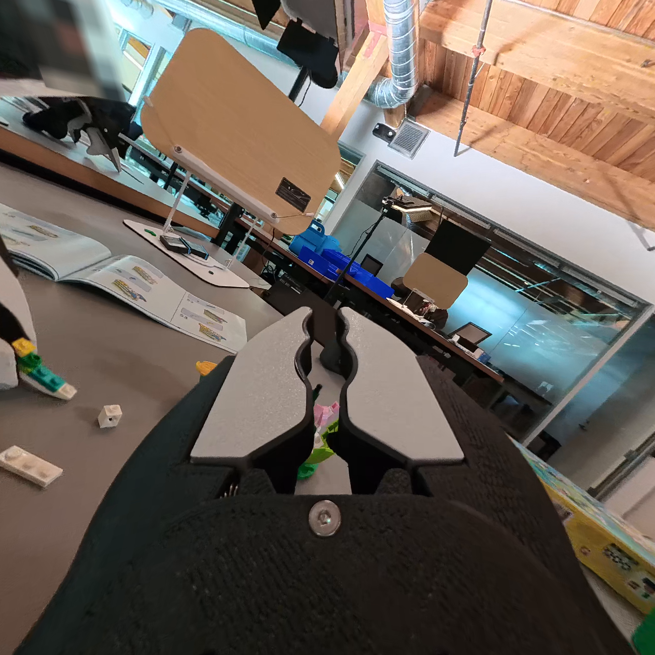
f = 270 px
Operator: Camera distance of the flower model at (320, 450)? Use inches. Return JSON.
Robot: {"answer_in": 7.4}
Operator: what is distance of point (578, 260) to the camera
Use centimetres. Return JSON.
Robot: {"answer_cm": 324.4}
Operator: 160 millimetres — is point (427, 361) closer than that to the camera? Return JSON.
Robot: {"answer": true}
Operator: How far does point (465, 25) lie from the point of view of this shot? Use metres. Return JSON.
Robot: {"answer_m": 2.380}
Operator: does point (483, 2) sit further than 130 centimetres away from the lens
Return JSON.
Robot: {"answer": true}
